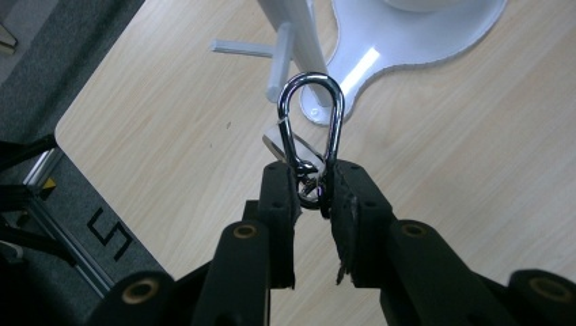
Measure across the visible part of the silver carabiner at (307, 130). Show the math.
Real span ≈ 4.6 cm
Edge pixels: (299, 184), (316, 72)
Span in the image = √((316 − 299)² + (184 − 72)²) = 113 px
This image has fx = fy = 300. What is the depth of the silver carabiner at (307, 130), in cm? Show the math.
Depth = focal length × real span ÷ span in the image = 300 × 4.6 ÷ 113 = 12.2 cm
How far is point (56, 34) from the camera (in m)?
1.290
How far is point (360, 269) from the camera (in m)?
0.080
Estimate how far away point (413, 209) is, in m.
0.301
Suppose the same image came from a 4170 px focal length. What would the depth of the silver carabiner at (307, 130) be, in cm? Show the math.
Depth = focal length × real span ÷ span in the image = 4170 × 4.6 ÷ 113 = 169.8 cm
